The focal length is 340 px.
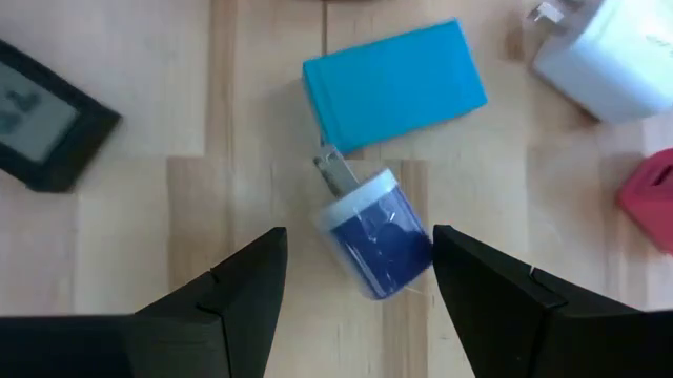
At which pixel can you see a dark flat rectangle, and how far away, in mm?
[47, 119], 117 mm

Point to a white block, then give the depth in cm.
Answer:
(611,58), 13.0 cm

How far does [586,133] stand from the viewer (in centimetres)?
16.0

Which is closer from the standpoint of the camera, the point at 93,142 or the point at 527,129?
the point at 93,142

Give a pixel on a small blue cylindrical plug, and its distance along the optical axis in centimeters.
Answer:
(375, 236), 11.5 centimeters

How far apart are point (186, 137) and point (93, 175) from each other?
38mm

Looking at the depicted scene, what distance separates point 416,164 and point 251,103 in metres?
0.074

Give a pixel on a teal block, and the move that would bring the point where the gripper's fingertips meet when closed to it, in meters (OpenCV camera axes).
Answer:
(394, 81), offset (0.012, -0.059, 0.022)

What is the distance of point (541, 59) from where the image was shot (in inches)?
5.64

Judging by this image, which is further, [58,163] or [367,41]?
[367,41]

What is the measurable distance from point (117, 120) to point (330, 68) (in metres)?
0.080

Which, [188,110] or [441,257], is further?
[188,110]

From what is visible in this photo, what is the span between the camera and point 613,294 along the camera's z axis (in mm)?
161

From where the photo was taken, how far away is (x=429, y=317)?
0.150m

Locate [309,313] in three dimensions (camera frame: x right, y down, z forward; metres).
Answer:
(-0.010, 0.052, 0.143)

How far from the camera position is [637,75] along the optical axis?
131mm

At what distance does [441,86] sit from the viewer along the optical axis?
0.438 ft

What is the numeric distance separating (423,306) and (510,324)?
0.084 m

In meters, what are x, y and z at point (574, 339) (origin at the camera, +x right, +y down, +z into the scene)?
(0.037, 0.023, 0.053)

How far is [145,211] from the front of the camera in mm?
135

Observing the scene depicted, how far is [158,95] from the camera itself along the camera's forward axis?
0.135m
